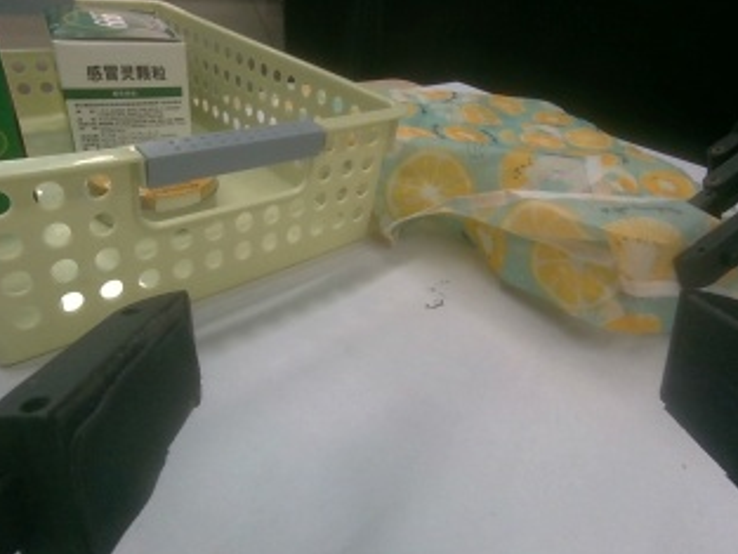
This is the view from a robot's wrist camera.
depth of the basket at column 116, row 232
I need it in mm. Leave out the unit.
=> 193
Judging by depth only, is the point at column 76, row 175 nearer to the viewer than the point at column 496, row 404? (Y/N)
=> Y
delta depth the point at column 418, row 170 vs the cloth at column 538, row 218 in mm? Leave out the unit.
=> 40
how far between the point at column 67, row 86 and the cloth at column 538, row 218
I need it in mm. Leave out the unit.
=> 291
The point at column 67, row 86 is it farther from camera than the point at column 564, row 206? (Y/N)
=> Y
